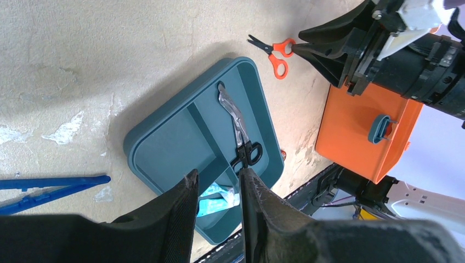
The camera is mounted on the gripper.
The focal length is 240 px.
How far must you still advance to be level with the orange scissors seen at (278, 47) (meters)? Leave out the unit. 0.200
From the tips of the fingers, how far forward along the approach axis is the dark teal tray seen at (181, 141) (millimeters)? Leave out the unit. 81
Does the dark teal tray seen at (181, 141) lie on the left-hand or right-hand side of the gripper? left
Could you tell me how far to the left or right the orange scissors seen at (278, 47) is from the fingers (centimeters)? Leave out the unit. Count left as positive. -6.2
